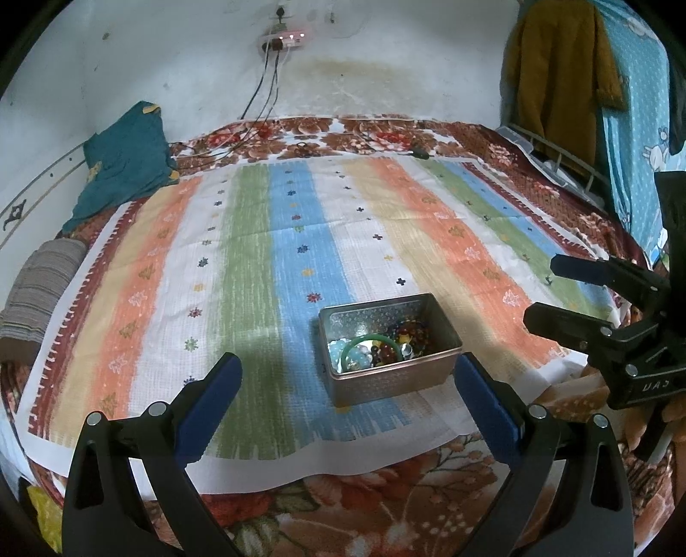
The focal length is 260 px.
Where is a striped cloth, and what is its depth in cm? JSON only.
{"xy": [257, 257], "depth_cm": 44.3}
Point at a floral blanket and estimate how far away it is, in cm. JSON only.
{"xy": [343, 506], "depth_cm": 14.3}
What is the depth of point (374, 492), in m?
0.154
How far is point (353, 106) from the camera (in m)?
0.968
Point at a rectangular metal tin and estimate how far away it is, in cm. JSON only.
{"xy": [388, 377], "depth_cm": 24.5}
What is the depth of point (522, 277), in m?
0.443
